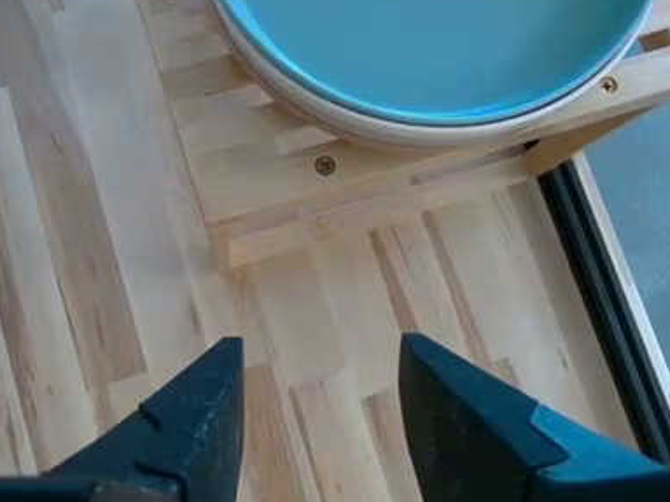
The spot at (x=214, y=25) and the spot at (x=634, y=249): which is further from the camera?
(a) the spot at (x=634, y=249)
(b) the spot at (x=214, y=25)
(a)
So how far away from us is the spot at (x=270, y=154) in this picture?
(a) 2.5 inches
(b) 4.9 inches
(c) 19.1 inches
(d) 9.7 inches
(d)
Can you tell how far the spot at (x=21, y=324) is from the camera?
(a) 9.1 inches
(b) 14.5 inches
(b)
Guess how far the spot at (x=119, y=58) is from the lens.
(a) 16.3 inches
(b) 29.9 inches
(a)
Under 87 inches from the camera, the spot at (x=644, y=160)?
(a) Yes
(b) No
(a)
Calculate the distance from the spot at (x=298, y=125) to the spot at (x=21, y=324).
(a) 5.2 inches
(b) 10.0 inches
(b)
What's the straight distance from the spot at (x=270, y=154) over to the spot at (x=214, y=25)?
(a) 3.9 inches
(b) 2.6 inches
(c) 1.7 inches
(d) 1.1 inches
(b)
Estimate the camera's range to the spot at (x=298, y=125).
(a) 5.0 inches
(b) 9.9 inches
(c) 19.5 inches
(b)
